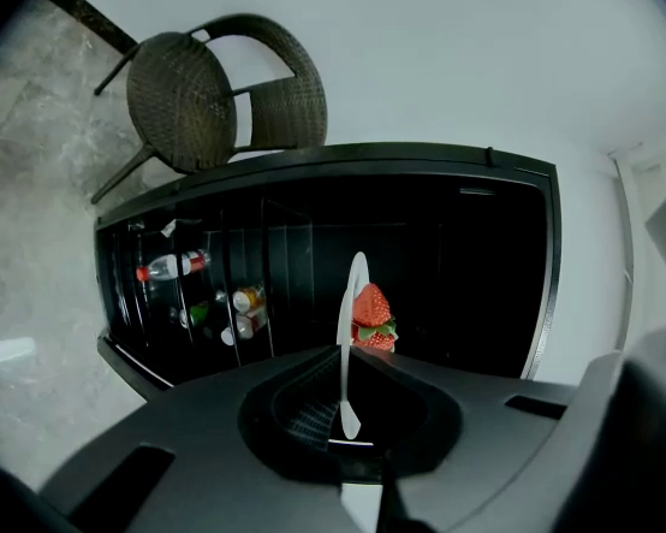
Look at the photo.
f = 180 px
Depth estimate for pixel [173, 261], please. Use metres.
0.42 metres

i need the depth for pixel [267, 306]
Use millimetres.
251 millimetres

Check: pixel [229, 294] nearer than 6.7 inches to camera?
no

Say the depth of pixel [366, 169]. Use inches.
6 inches

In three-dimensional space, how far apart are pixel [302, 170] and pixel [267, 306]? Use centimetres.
19 centimetres

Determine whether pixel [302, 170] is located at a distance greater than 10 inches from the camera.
no

